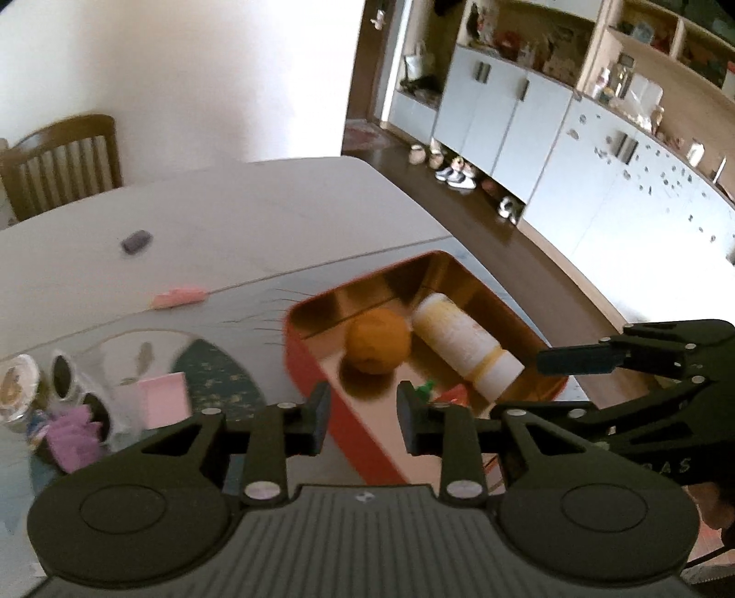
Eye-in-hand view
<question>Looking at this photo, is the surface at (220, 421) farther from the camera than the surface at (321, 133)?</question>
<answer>no</answer>
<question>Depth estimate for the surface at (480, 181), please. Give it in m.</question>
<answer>2.293 metres</answer>
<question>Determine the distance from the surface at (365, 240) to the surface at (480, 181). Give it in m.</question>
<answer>2.207 metres</answer>
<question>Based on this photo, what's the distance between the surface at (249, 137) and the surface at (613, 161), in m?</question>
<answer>1.681 metres</answer>
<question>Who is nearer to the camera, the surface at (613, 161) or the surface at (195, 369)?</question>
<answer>the surface at (195, 369)</answer>
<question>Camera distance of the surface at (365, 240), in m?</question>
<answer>0.429 metres</answer>
